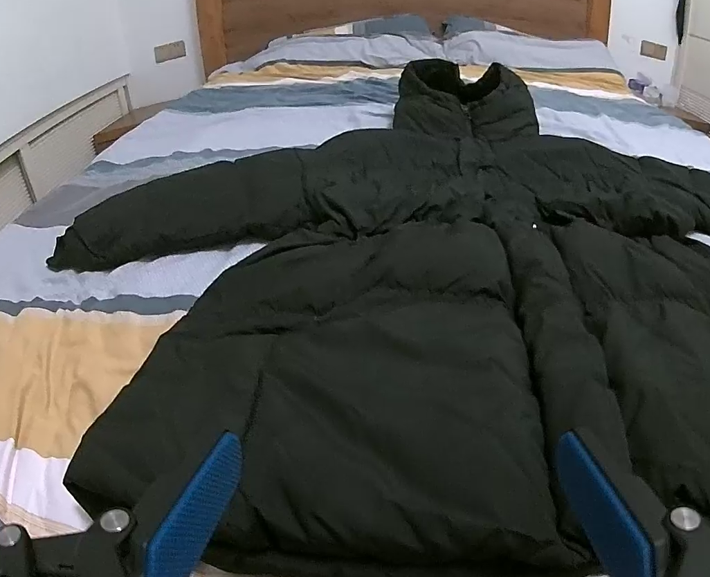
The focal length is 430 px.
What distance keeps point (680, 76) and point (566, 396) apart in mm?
2324

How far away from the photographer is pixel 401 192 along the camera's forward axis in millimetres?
452

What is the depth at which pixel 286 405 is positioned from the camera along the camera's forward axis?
0.221 m

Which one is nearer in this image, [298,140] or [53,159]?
[298,140]

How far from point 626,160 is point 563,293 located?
455mm

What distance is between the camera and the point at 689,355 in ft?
0.718

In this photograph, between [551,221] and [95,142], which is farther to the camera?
[95,142]

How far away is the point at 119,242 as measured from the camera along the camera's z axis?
0.463 meters

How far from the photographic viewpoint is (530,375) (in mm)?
229

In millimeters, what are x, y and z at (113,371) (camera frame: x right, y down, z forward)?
(-221, 71, 337)

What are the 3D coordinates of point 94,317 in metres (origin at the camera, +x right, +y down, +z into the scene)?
(-0.281, 0.027, 0.394)

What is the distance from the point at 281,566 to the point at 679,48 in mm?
2526

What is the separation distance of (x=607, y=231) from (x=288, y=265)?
0.296 meters

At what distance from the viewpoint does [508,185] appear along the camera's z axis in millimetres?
524

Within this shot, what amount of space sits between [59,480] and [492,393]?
0.317 m

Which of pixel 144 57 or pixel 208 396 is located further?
pixel 144 57

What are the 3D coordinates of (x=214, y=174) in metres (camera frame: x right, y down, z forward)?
(-0.199, -0.160, 0.562)

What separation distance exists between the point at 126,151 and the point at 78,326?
597mm

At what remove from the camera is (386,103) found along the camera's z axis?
96.0cm

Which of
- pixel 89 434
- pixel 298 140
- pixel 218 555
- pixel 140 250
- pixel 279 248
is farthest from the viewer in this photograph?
pixel 298 140

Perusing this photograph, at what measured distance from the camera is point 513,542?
0.505 feet

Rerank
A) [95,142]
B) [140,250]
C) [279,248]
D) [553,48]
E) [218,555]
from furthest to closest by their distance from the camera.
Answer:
[95,142], [553,48], [140,250], [279,248], [218,555]

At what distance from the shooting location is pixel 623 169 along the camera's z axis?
52.7cm
